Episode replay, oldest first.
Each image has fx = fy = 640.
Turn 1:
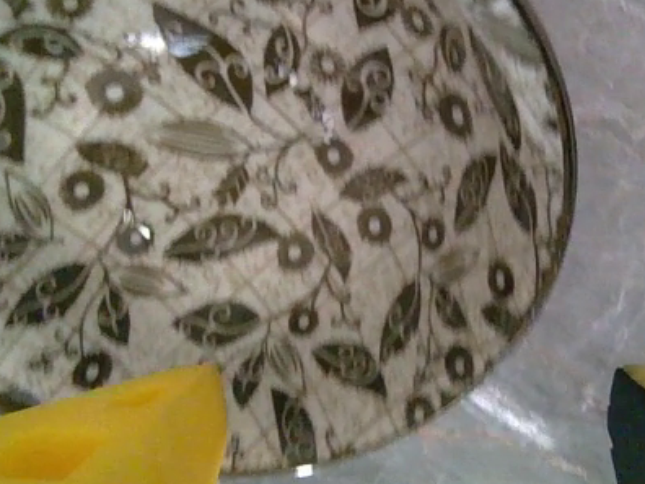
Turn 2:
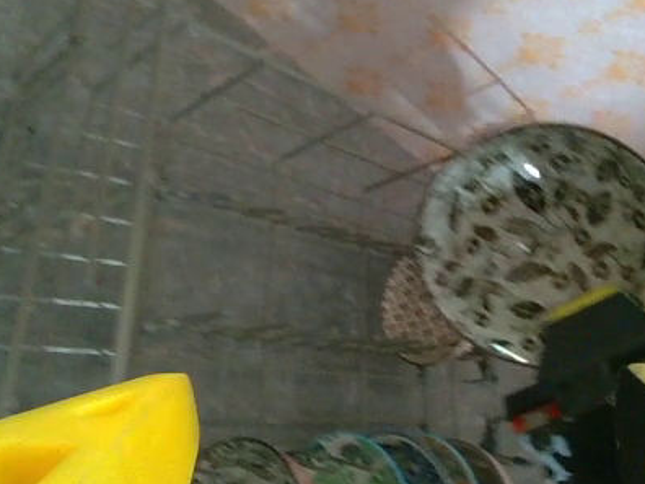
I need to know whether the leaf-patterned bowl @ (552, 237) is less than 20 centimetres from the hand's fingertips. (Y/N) N.
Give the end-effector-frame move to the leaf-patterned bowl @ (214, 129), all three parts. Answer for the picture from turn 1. 4.4 centimetres to the left, 1.6 centimetres up, 6.4 centimetres forward.
